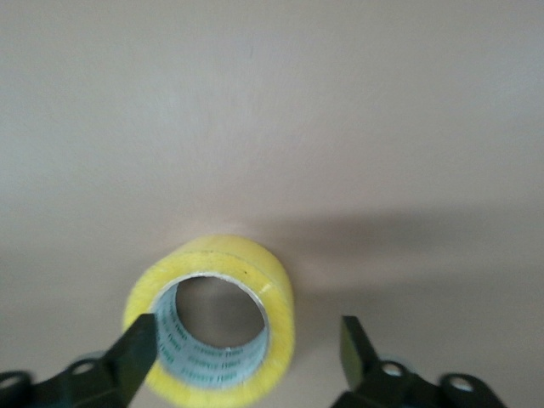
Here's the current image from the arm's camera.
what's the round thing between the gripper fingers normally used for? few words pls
sealing boxes and packages
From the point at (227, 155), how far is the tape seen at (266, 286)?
about 4.4 inches
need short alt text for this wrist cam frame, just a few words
Yellow tape roll between black gripper fingers
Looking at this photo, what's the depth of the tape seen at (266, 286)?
about 7.7 inches
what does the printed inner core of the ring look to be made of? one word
cardboard
